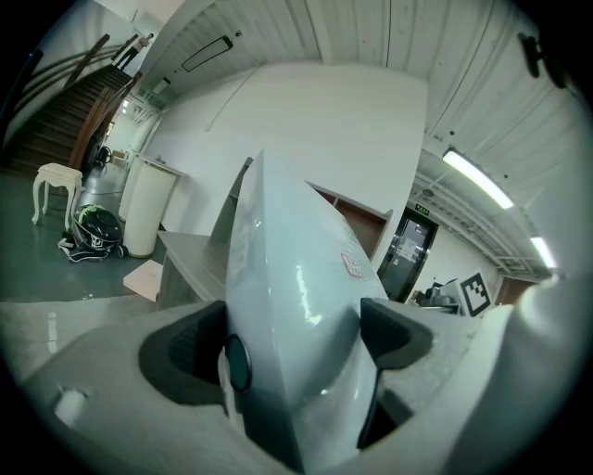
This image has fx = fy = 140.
- Could you figure out which of the folder at (297, 277) and the point at (290, 133) is farther away?
Options: the point at (290, 133) | the folder at (297, 277)
- the point at (290, 133)
- Which is nearest the camera out of the point at (233, 312) and the point at (252, 122)?
Options: the point at (252, 122) | the point at (233, 312)
- the point at (233, 312)
- depth of the point at (179, 196)
Options: 1.19 m | 0.70 m | 2.02 m | 0.41 m
- 1.19 m
- Depth of the point at (171, 287) from the viewer?
Options: 0.18 m | 0.28 m | 0.65 m | 0.43 m
- 0.65 m
- How far does the camera sit from the point at (290, 267)?
Options: 0.08 m | 0.16 m
- 0.08 m
- For this image, is the point at (322, 297) less than 0.046 m away from the camera?
Options: Yes | No
- No
